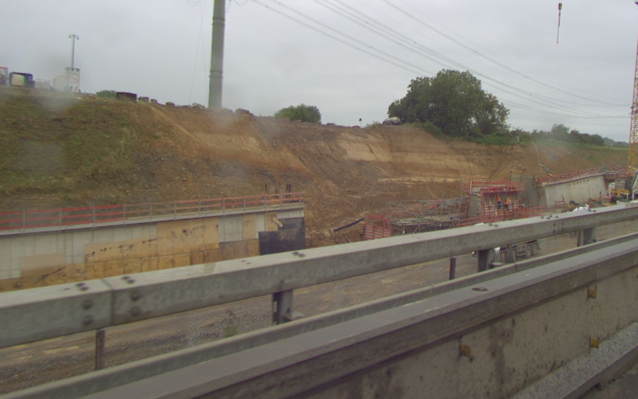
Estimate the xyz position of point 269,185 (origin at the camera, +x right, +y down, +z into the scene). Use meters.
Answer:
(-5.03, -1.37, 50.01)

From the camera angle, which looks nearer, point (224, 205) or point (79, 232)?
point (79, 232)

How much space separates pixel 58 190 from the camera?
3740 cm

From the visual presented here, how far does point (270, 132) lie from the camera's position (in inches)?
2795

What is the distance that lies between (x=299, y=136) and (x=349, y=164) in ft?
30.5

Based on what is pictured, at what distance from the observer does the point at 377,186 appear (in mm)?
75794

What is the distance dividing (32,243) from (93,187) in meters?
7.21

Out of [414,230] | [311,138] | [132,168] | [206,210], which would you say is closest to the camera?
[206,210]

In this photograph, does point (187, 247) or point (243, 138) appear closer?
point (187, 247)

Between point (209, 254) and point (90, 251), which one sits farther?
point (209, 254)

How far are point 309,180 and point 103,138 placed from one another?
2816cm

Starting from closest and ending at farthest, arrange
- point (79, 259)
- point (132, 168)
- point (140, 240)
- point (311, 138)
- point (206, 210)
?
point (79, 259) < point (140, 240) < point (206, 210) < point (132, 168) < point (311, 138)

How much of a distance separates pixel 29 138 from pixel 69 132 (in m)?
3.26

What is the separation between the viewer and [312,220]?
2332 inches

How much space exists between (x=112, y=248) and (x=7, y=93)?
20.2 metres

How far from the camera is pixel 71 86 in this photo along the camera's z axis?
174 feet

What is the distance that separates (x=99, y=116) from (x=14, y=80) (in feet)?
38.0

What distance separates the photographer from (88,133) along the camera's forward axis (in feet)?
144

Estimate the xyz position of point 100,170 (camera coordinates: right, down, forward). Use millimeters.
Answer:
(-17768, -2292, 40344)

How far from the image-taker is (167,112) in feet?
196

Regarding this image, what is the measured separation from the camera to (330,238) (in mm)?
54391

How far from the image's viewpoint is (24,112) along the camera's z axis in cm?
4301

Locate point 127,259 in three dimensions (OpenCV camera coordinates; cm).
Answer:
(-1384, 409, 3624)
